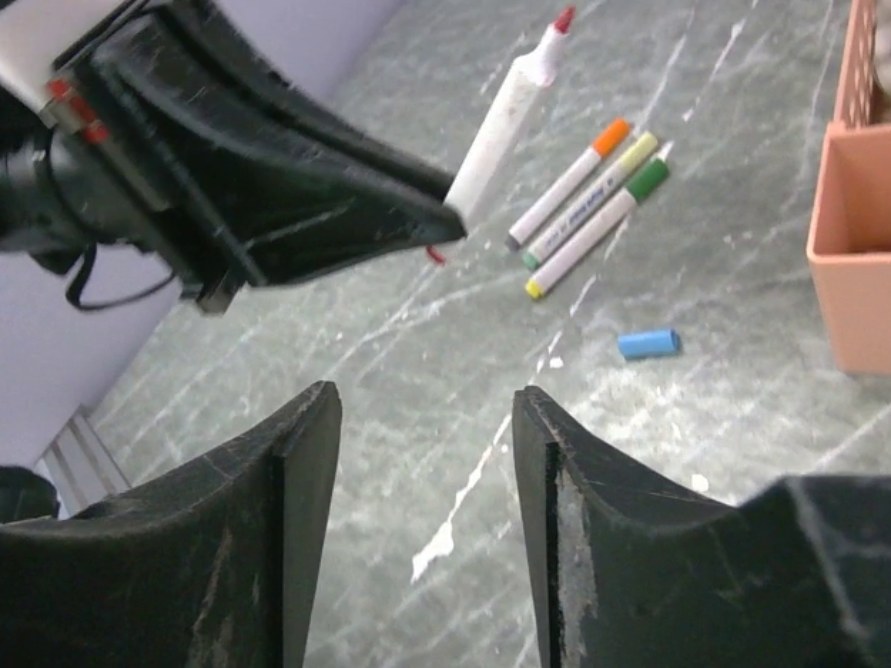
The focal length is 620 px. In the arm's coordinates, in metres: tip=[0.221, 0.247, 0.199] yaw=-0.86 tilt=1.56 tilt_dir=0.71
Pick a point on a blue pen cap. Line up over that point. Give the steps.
Blue pen cap: at (655, 343)
Going straight down, the gripper lands at: (669, 596)
Offset right in the image ≈ 0.023 m (measured parallel to the ground, though from here the point appears left of the landing spot)
Offset up in the image ≈ 0.125 m
Image right, in the arm's axes = (cos(yaw), sin(yaw)) = (cos(-0.86), sin(-0.86)) = (0.652, -0.758)
Image up, in the arm's axes = (-sin(yaw), cos(yaw)) = (0.758, 0.652)
Move = offset right × image right + offset up × image up = 0.023 × (0.652, -0.758) + 0.125 × (0.758, 0.652) = (0.110, 0.064) m
New position = tip + move = (0.221, 0.247) + (0.110, 0.064) = (0.331, 0.311) m
Length of the move = √(0.110² + 0.064²) = 0.127 m
Lined up to begin with (within 0.02 m)? 0.127 ≥ 0.02, so no
